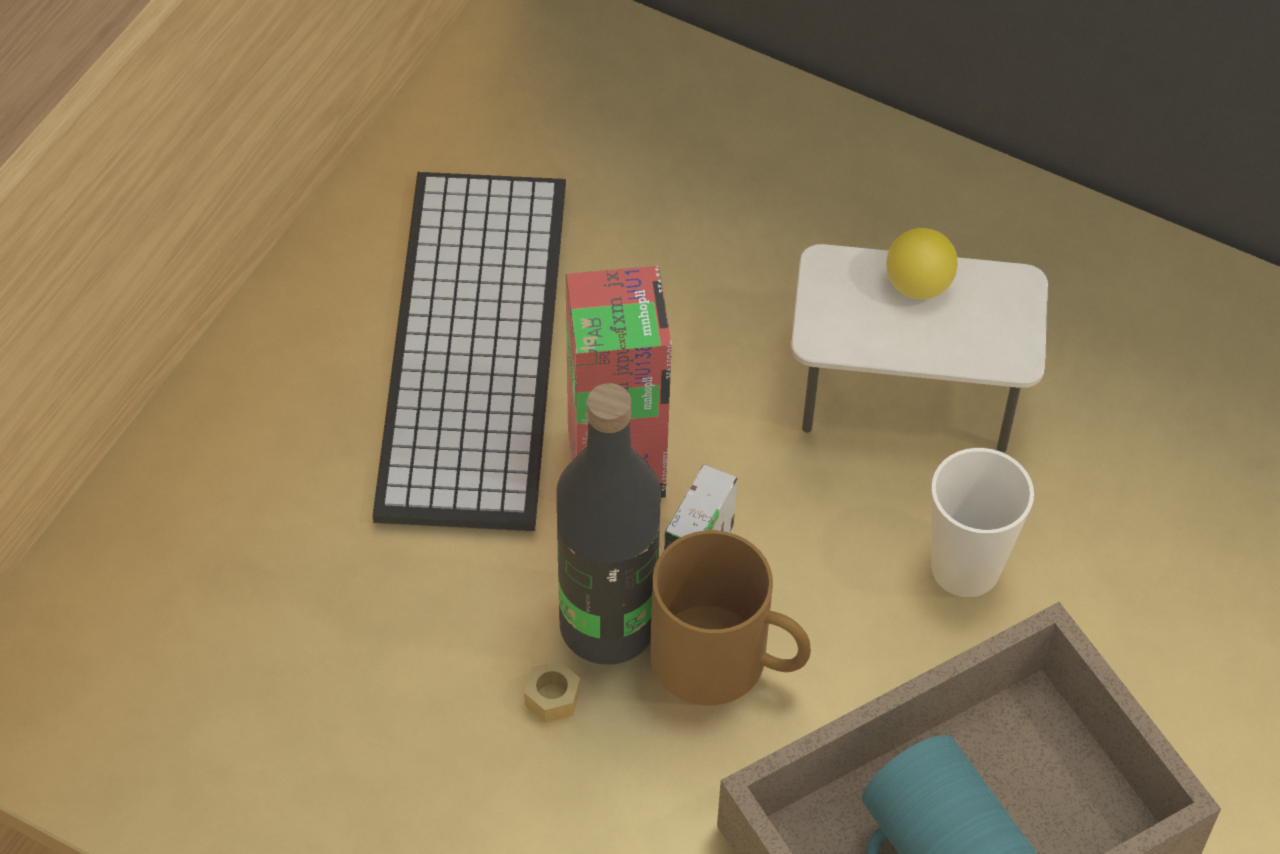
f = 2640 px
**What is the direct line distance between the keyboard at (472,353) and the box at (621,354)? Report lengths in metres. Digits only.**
0.26

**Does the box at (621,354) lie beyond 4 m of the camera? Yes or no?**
No.

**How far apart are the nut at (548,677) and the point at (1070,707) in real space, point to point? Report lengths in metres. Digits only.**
0.40

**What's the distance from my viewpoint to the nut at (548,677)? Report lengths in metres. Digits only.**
2.03

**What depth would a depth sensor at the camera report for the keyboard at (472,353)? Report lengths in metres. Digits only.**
2.20

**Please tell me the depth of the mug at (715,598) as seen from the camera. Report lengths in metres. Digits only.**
2.06

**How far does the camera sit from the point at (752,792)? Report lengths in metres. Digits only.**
1.92

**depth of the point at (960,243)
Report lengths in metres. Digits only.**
2.29

